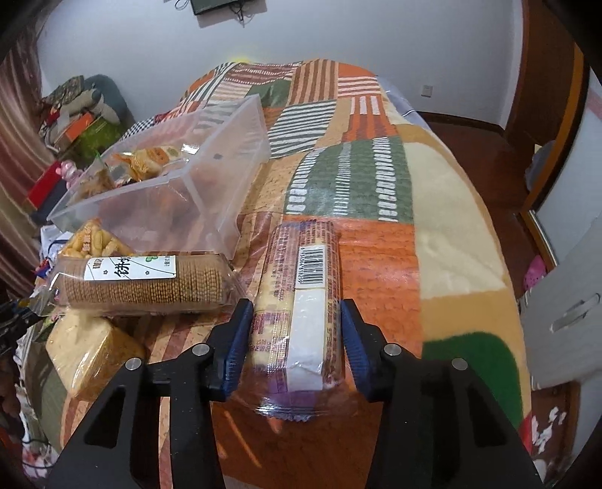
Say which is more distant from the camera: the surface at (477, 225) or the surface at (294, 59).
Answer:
The surface at (294, 59) is further.
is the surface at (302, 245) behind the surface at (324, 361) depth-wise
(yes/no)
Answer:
yes
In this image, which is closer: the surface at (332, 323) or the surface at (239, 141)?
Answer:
That would be the surface at (332, 323).
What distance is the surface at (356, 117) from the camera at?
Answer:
The depth is 34.8 cm.
